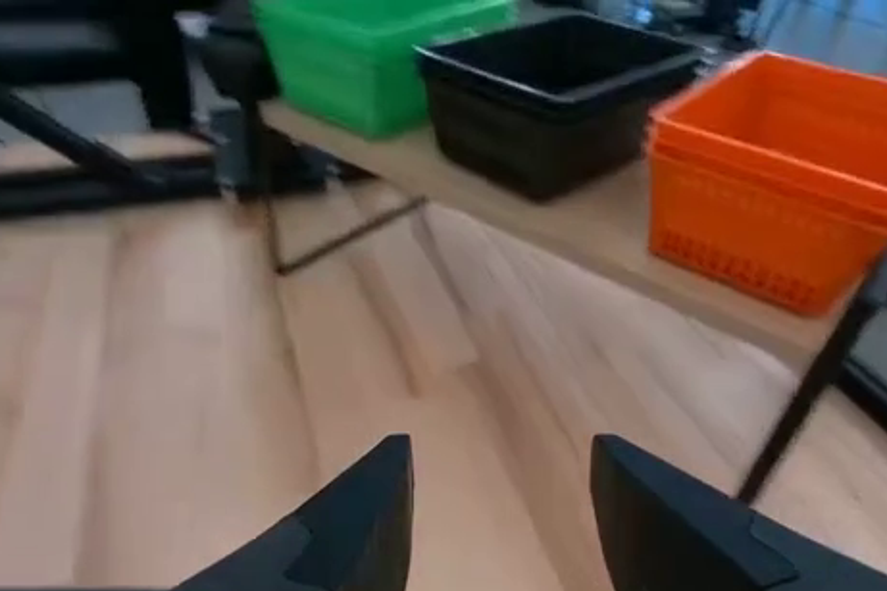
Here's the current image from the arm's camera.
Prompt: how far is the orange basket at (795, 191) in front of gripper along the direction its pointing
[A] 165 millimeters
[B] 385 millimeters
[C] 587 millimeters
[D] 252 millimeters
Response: A

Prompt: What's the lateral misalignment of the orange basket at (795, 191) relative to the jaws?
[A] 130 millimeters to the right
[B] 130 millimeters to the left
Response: A

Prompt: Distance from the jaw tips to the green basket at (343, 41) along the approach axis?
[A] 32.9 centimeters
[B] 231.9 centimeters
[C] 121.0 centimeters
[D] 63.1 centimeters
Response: A

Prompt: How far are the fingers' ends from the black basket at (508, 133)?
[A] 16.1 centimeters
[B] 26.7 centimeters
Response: B

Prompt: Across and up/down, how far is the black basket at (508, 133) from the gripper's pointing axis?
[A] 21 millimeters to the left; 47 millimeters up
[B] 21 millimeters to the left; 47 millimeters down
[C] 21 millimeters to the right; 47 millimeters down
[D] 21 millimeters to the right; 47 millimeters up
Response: D

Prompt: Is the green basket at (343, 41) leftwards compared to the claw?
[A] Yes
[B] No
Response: A

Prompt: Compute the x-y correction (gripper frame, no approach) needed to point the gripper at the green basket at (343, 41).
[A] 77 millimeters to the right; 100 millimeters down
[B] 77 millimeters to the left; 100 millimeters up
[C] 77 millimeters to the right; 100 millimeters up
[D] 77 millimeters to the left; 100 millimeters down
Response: B

